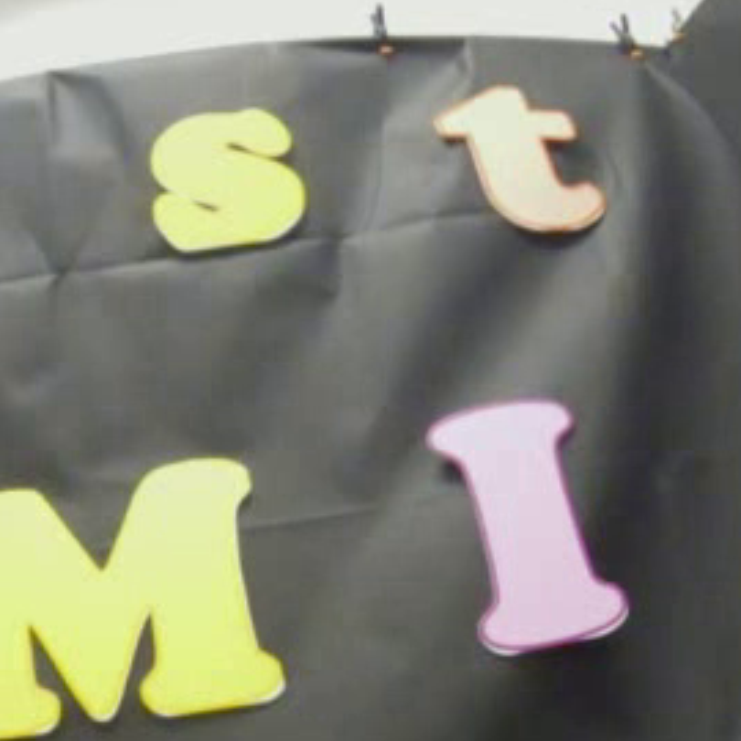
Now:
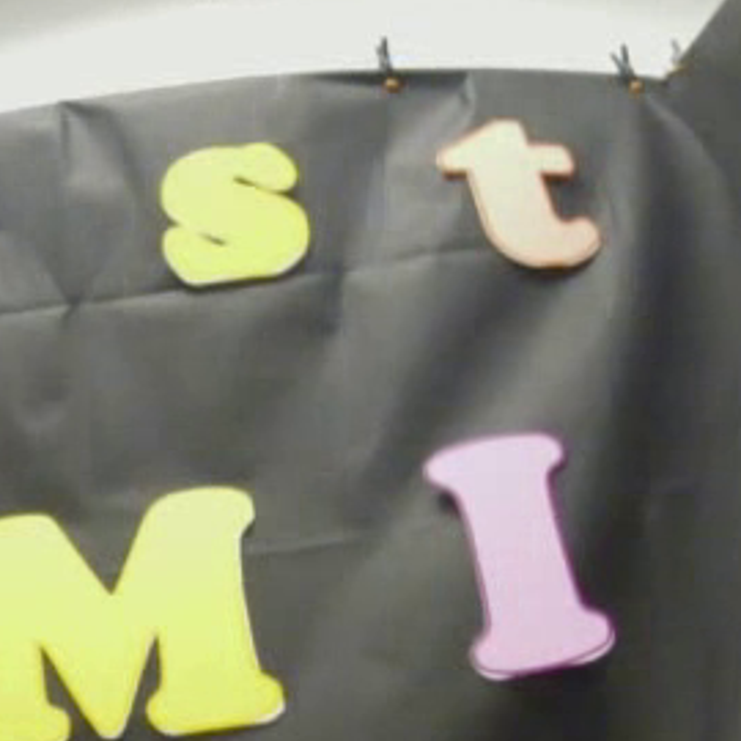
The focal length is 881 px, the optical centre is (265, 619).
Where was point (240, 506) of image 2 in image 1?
[235, 478]
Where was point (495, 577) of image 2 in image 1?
[503, 550]
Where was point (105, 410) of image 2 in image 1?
[95, 381]
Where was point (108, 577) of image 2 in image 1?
[99, 554]
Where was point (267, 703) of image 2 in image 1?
[267, 683]
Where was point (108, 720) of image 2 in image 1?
[100, 702]
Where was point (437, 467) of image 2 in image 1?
[441, 436]
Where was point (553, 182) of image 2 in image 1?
[554, 147]
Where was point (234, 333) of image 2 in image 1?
[228, 301]
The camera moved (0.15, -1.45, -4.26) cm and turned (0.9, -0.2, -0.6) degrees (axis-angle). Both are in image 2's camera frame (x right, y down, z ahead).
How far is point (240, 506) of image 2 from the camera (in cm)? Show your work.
In image 1: (235, 478)
Lens distortion: too large to triangulate
Depth by eye ≈ 99.9 cm
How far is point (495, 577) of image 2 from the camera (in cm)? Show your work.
In image 1: (503, 550)
Lens distortion: too large to triangulate
Depth by eye ≈ 95.8 cm
